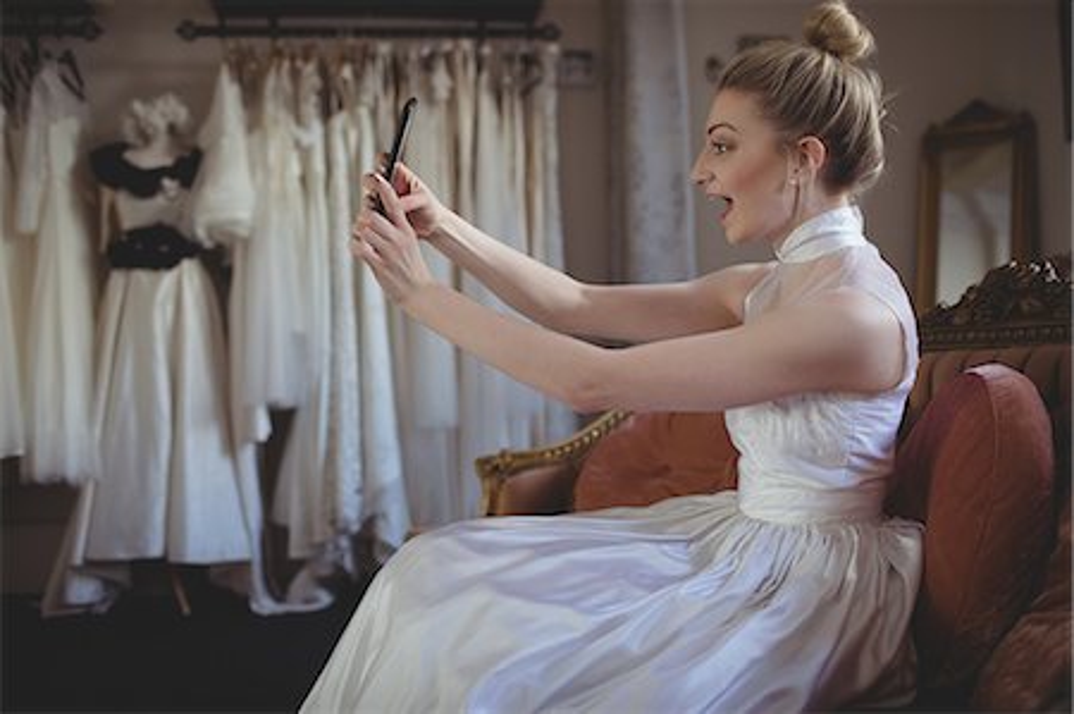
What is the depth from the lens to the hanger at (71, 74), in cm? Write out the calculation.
Opposite edges: (64, 49), (82, 100)
Actual size across the view ≈ 15.9 cm
Size in pixels = sqrt((82 - 64)^2 + (100 - 49)^2) = 54 px
Focal length ≈ 970 px
Distance from the camera = focal length * actual size / size in pixels = 970 * 15.9 / 54 = 285.6 cm
